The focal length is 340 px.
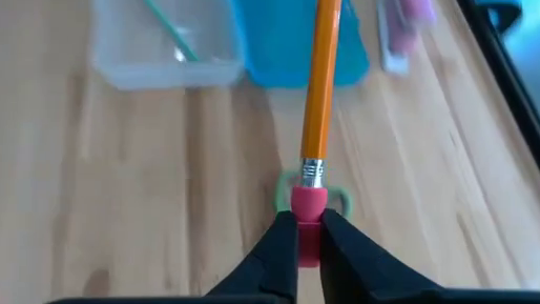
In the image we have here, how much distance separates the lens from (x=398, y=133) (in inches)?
14.92

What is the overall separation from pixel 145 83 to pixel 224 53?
9.0cm

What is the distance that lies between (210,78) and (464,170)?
29.3 centimetres

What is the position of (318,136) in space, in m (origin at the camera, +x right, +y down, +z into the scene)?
(0.014, -0.005, 0.101)

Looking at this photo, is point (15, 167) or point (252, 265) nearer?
point (252, 265)

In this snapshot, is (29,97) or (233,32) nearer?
(29,97)

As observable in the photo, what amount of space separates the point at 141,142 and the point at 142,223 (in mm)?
75

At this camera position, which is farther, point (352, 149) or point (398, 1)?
point (398, 1)

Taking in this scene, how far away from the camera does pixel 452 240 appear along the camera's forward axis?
0.331m

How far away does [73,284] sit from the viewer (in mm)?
242

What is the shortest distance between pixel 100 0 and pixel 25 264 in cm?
27.3

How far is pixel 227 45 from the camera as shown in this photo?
1.234 ft

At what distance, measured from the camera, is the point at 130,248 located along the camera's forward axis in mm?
262

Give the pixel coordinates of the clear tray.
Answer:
(160,40)

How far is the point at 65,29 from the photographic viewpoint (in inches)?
13.57

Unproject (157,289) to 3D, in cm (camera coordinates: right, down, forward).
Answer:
(-8.4, 10.3, 25.2)

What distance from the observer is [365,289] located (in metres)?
0.060

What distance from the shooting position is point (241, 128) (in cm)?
33.7
